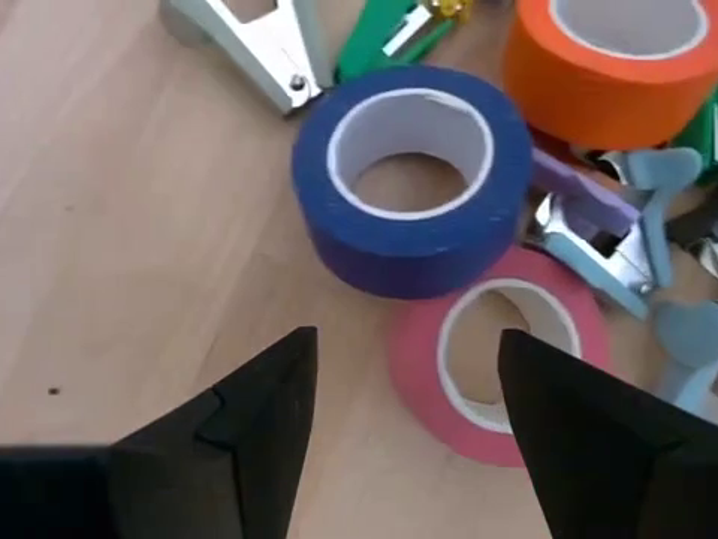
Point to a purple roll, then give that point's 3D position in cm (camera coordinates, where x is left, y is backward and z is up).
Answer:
(413, 171), at (-1.8, -15.7, 3.2)

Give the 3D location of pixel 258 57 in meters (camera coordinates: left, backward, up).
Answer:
(0.028, -0.137, 0.059)

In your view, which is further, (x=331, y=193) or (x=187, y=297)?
(x=187, y=297)

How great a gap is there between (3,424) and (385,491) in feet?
0.362

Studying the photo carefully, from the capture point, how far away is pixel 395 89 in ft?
0.422

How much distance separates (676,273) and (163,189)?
0.571 ft

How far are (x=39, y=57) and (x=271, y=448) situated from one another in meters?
0.139

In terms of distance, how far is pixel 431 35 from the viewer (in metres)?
0.150

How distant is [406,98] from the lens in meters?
0.128

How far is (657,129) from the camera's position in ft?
0.434

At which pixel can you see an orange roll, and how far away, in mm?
[627, 60], 123 mm

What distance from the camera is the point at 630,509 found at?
0.062 metres

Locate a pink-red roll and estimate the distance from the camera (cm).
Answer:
[419,370], 13.1 cm

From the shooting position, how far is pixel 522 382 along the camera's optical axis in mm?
92

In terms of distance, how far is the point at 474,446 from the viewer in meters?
0.131

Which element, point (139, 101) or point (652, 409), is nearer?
point (652, 409)

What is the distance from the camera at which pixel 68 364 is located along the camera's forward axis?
13.9 centimetres

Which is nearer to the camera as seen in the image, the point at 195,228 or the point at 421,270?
the point at 421,270

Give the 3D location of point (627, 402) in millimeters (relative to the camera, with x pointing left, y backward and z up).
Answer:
(-39, -69, -19)

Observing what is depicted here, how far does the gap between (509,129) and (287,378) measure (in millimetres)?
82
